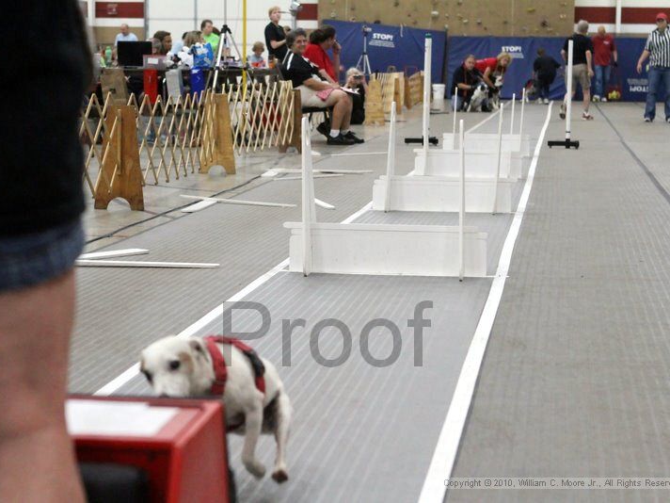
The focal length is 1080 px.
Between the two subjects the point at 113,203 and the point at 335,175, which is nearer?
the point at 113,203

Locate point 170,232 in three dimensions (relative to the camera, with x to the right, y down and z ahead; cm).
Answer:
(-113, -13, 743)

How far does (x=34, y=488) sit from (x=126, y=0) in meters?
32.9

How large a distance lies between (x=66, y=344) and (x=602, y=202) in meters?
7.87

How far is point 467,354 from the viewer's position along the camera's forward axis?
167 inches

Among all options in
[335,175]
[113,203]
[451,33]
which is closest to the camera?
[113,203]

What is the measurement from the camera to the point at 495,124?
62.1 ft

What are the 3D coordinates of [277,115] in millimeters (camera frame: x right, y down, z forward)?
(-743, -1745, 13884)

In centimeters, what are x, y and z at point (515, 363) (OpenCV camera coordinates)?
(68, 42, 411)

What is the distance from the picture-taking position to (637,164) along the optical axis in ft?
39.8

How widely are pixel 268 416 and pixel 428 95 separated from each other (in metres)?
7.34

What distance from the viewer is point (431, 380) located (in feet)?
12.8

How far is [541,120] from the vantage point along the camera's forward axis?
20526mm

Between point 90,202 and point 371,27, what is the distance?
68.7 feet

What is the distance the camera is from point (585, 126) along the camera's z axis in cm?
1867

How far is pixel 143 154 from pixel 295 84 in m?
2.41

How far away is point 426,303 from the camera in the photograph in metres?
5.14

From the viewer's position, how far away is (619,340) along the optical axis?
4485 millimetres

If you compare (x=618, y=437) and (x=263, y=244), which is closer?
(x=618, y=437)

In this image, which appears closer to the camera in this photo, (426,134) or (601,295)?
(601,295)

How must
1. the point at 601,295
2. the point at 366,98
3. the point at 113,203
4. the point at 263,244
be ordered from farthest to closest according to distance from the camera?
the point at 366,98, the point at 113,203, the point at 263,244, the point at 601,295

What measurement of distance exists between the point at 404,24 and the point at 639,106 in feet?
25.1

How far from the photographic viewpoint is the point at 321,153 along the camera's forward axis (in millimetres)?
13382
